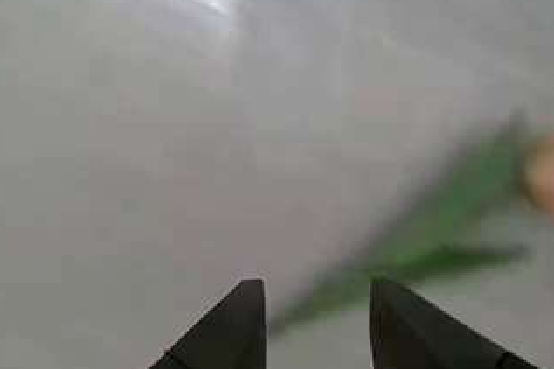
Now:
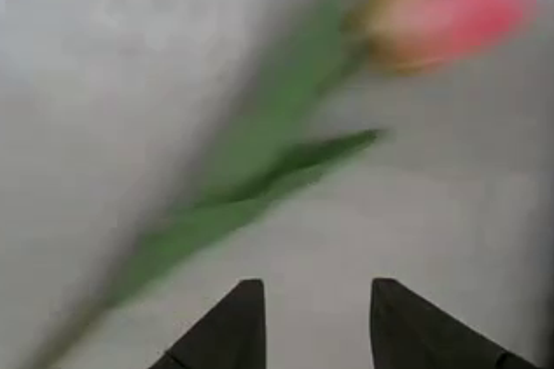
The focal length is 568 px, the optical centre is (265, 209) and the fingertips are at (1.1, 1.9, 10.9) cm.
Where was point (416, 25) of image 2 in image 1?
out of view
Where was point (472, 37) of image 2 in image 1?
out of view
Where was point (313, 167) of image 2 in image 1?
[465, 265]
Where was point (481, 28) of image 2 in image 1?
out of view
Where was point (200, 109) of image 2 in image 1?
[383, 205]
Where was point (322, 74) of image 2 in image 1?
[482, 199]
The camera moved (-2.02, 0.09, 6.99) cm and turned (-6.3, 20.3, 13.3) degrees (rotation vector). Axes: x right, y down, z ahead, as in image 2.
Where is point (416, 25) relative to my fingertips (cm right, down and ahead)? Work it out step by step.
Same point in image 1: out of view, so can't triangulate
Estimated depth ≈ 16.9 cm
Right of the camera = (x − centre x) × depth ÷ focal length = (416 − 265) × 16.9 ÷ 568 = 4.5 cm
Down from the camera = (y − centre y) × depth ÷ focal length = (25 − 209) × 16.9 ÷ 568 = -5.5 cm
Offset = (right, down, depth) − fingertips = (4.5, -5.5, 16.9) − (1.1, 1.9, 10.9) = (3.4, -7.4, 6.0) cm
Between the fingers? no
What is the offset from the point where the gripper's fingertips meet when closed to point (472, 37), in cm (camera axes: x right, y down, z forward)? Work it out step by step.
Same point in image 1: out of view, so can't triangulate
Estimated depth ≈ 17.1 cm
Right of the camera = (x − centre x) × depth ÷ focal length = (472 − 265) × 17.1 ÷ 568 = 6.2 cm
Down from the camera = (y − centre y) × depth ÷ focal length = (37 − 209) × 17.1 ÷ 568 = -5.2 cm
Offset = (right, down, depth) − fingertips = (6.2, -5.2, 17.1) − (1.1, 1.9, 10.9) = (5.1, -7.1, 6.2) cm
Between the fingers? no
